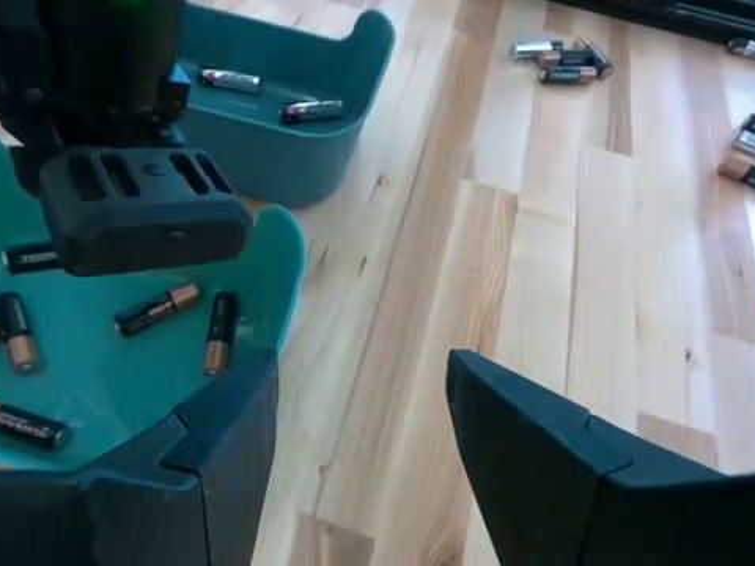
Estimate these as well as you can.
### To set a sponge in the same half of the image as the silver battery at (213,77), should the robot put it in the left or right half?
left

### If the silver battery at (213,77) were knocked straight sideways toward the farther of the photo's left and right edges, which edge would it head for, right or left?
right

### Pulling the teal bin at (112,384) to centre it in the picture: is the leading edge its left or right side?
right

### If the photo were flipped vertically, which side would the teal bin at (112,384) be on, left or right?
left

